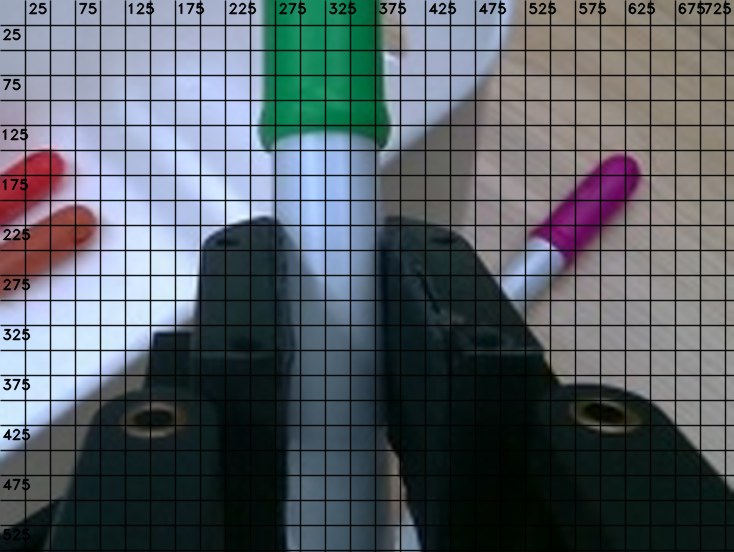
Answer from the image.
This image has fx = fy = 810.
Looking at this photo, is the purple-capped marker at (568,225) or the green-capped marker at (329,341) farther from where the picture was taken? the purple-capped marker
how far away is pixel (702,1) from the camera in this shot roughly 33.7 cm
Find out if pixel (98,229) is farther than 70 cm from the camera no
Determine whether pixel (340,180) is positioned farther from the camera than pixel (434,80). no
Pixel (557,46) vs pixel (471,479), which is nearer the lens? pixel (471,479)
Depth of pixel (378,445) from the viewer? roughly 9.1 cm
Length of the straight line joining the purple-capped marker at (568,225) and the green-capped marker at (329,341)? roughly 20.4 cm
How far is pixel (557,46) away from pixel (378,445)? roughly 27.4 cm
